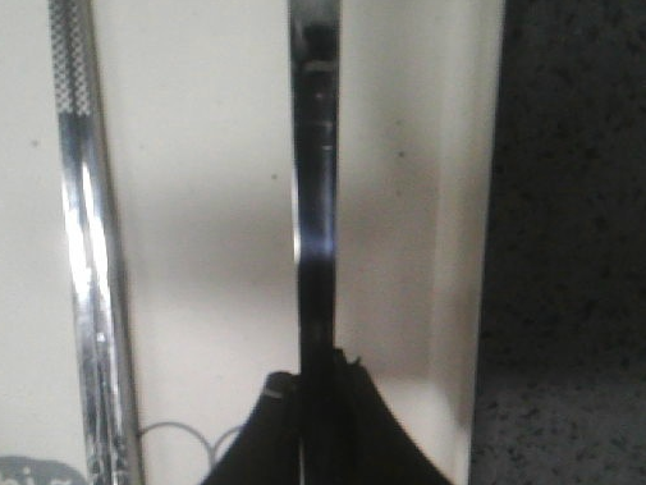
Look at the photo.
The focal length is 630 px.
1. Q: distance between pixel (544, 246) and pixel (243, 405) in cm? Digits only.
8
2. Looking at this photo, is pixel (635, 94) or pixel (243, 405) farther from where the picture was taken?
pixel (243, 405)
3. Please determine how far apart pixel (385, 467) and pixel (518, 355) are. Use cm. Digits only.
8
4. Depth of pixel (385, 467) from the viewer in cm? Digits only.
8
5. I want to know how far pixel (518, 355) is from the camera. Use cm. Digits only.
15
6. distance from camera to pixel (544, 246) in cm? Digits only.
14
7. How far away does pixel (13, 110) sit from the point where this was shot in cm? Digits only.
14
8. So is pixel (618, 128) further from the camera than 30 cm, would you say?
No
